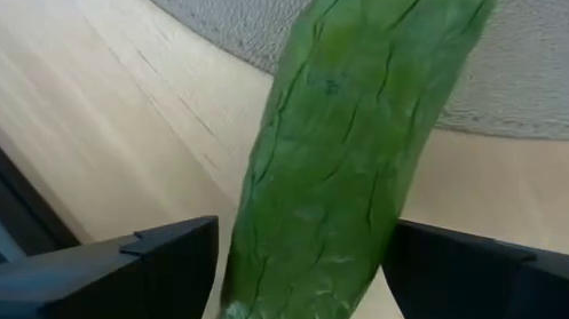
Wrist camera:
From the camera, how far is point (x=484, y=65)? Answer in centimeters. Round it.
about 10 cm

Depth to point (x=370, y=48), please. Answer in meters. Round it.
about 0.07 m

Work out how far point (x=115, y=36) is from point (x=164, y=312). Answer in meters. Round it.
about 0.09 m

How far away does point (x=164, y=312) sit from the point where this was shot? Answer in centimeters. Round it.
about 6 cm

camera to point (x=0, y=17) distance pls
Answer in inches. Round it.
about 5 in

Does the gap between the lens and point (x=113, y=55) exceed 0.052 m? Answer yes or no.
yes

